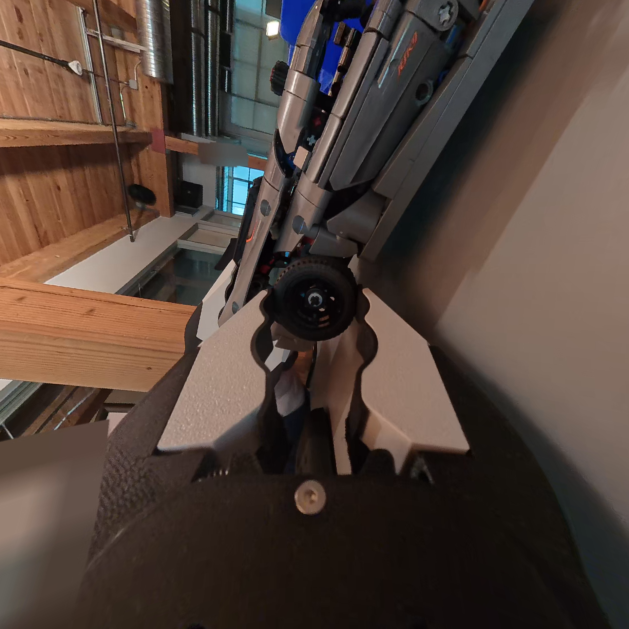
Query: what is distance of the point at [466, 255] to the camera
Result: around 11.3 cm
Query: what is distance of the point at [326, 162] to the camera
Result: around 10.9 cm
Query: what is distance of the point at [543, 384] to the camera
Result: around 7.5 cm
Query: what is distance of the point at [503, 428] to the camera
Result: around 6.6 cm
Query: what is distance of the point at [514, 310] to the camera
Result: around 8.7 cm
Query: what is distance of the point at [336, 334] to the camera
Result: around 14.0 cm
